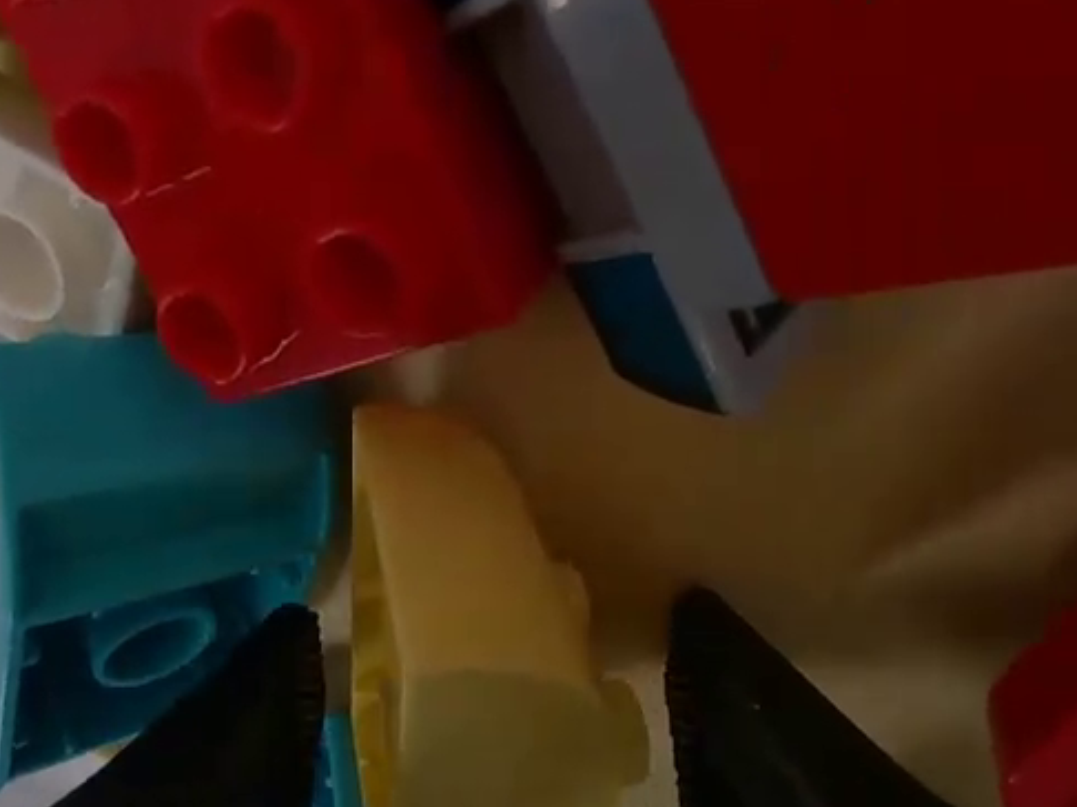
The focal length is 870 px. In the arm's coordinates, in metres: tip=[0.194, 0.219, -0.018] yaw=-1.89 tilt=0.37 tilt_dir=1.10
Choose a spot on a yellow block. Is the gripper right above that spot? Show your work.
Yellow block: pixel (488, 681)
Going straight down, the gripper lands at: (499, 646)
Gap right in the picture ≈ 0.006 m
Gap up in the picture ≈ 0.016 m (as if seen from straight overhead; perspective puts the point's pixel below the landing spot)
Picture right, in the arm's axes = (cos(yaw), sin(yaw)) = (cos(-1.89), sin(-1.89)) = (-0.314, -0.949)
Picture up, in the arm's axes = (-sin(yaw), cos(yaw)) = (0.949, -0.314)
Move = gap right × picture right + gap up × picture up = 0.006 × (-0.314, -0.949) + 0.016 × (0.949, -0.314) = (0.013, -0.011) m
Target = tip + move = (0.194, 0.219) + (0.013, -0.011) = (0.207, 0.208) m
Length of the move = √(0.013² + (-0.011)²) = 0.017 m
Lined up (within 0.02 m)? 0.017 < 0.02, so yes
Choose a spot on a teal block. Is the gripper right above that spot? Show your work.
Teal block: pixel (147, 526)
Going straight down, the gripper lands at: (499, 646)
Gap right in the picture ≈ -0.030 m
Gap up in the picture ≈ 0.018 m
Picture right, in the arm's axes = (cos(yaw), sin(yaw)) = (cos(-1.89), sin(-1.89)) = (-0.314, -0.949)
Picture up, in the arm's axes = (-sin(yaw), cos(yaw)) = (0.949, -0.314)
Move = gap right × picture right + gap up × picture up = -0.030 × (-0.314, -0.949) + 0.018 × (0.949, -0.314) = (0.027, 0.023) m
Target = tip + move = (0.194, 0.219) + (0.027, 0.023) = (0.221, 0.242) m
Length of the move = √(0.027² + 0.023²) = 0.035 m
Lined up (within 0.02 m)? 0.035 ≥ 0.02, so no
